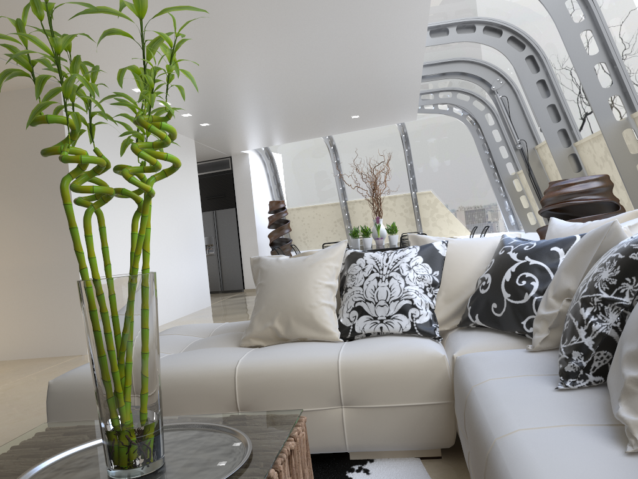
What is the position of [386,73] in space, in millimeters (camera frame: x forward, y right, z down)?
(6740, 825, -2025)

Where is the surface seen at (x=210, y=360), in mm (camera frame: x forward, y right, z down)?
(2536, -496, 556)

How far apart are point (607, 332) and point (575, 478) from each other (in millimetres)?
599

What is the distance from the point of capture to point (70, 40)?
1.32m

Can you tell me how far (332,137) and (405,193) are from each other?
193 cm

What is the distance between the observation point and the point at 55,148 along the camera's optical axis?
1.40 metres

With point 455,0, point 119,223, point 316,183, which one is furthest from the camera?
point 316,183

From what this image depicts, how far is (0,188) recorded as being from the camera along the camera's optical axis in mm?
6003

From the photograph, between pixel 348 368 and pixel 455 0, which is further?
pixel 455 0

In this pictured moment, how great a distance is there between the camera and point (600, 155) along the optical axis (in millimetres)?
5452

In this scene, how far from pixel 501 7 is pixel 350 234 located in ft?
14.0

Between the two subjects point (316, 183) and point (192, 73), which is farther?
point (316, 183)

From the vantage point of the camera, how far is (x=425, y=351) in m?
2.33

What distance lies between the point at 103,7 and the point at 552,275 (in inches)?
75.6

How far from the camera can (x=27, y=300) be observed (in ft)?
19.6

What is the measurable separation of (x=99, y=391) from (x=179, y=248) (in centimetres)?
732

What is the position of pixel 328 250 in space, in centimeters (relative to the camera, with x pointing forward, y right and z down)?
(290, 5, 6)

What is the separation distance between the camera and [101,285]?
4.55ft

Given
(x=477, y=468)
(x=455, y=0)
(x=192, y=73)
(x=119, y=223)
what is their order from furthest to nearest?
(x=119, y=223) > (x=192, y=73) > (x=455, y=0) > (x=477, y=468)

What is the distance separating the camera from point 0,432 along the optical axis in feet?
11.1

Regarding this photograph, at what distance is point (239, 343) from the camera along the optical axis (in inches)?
116

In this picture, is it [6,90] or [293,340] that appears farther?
[6,90]

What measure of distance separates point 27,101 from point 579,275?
591 cm
